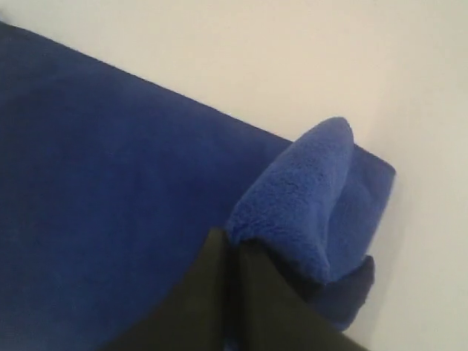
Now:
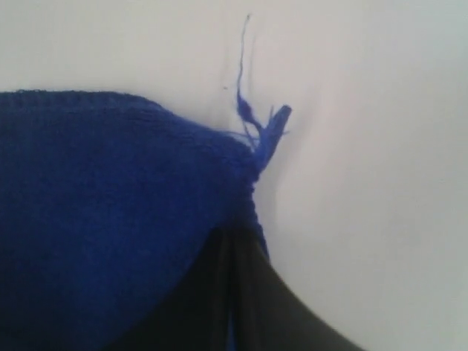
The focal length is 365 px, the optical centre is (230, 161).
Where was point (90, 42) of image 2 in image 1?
[356, 91]
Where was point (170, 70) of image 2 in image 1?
[382, 105]
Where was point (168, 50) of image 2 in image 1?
[382, 99]
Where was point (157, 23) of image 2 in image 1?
[380, 90]
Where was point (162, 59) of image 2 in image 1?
[379, 101]
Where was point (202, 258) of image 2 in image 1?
on the gripper
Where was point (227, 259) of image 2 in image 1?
on the gripper
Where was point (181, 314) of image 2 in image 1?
on the gripper
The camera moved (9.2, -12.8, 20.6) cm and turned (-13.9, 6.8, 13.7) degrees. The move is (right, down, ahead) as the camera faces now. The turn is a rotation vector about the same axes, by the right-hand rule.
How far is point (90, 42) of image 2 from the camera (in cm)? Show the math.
Same point in image 1: (356, 91)
Lens distortion: small
Without the rotation = (356, 91) rotated by (13.9, -6.8, -13.7) degrees = (286, -28)
Disparity in x = 286 - 90 = 196 px
Pixels from centre = 286 - 230 = 56 px
Depth = (focal length * move right - pixels from centre * move ahead) / disparity = (365 * 9.2 - 56 * 20.6) / 196 = (3358 - 1153.6) / 196 = 2204.4 / 196 = 11.2 cm
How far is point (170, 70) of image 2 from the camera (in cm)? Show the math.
Same point in image 1: (382, 105)
Lens distortion: small
Without the rotation = (382, 105) rotated by (13.9, -6.8, -13.7) degrees = (315, -18)
Disparity in x = 315 - 170 = 145 px
Pixels from centre = 315 - 230 = 85 px
Depth = (focal length * move right - pixels from centre * move ahead) / disparity = (365 * 9.2 - 85 * 20.6) / 145 = (3358 - 1751) / 145 = 1607 / 145 = 11.1 cm
